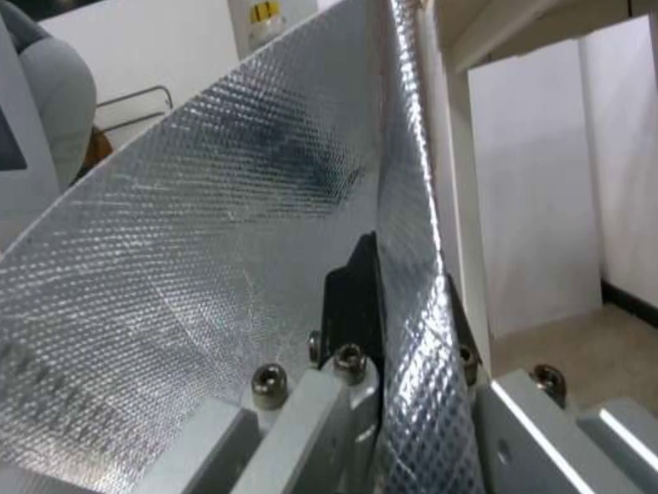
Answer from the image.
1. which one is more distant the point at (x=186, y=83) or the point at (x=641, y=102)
The point at (x=186, y=83) is deeper.
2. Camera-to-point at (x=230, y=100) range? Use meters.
Somewhere near 0.157 m.
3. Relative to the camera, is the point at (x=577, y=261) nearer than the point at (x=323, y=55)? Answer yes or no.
no
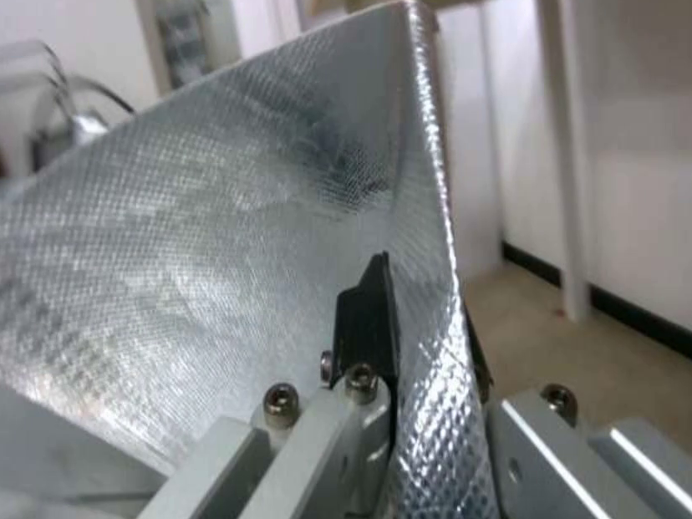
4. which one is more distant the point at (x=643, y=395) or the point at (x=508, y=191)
The point at (x=508, y=191) is deeper.
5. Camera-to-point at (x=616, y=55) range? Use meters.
Somewhere near 0.862 m.
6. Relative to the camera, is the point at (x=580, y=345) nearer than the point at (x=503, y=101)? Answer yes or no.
yes
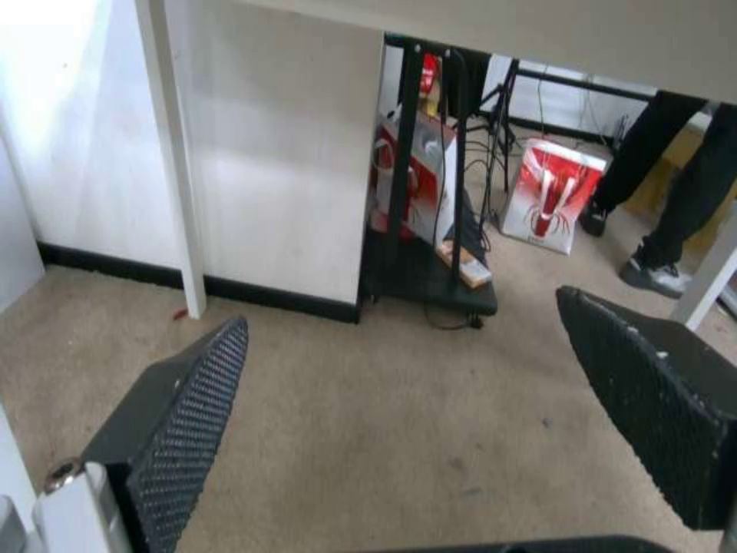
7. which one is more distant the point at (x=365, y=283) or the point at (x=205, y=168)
The point at (x=365, y=283) is deeper.
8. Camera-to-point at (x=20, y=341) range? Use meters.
Somewhere near 0.842 m.
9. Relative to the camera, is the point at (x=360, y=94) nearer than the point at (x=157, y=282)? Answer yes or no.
yes
